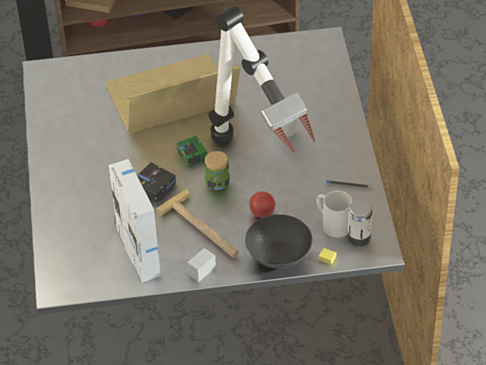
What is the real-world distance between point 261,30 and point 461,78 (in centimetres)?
84.3

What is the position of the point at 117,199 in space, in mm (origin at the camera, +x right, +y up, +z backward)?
(-349, -47, -4333)

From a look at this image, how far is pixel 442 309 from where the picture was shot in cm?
455.5

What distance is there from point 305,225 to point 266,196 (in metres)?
0.152

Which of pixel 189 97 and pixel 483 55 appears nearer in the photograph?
pixel 189 97

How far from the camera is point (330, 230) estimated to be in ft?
14.609

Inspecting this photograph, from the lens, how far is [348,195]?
14.530ft

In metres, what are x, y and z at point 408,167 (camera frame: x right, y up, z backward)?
(0.503, 0.045, -4.737)

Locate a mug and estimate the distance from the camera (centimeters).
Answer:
(335,213), 439.1 centimeters

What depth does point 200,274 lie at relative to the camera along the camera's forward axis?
435.7 cm

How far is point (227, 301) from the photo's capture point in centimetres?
545.7

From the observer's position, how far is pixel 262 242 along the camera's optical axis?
14.588ft

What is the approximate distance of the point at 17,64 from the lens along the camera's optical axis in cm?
630.8

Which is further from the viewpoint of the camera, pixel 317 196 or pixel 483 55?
pixel 483 55

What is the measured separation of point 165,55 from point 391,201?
88.0 centimetres

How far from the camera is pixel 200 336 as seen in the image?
5.357m

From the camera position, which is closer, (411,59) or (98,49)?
(411,59)

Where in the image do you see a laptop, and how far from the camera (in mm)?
(168, 96), 4650 mm

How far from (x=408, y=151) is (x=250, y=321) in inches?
39.59
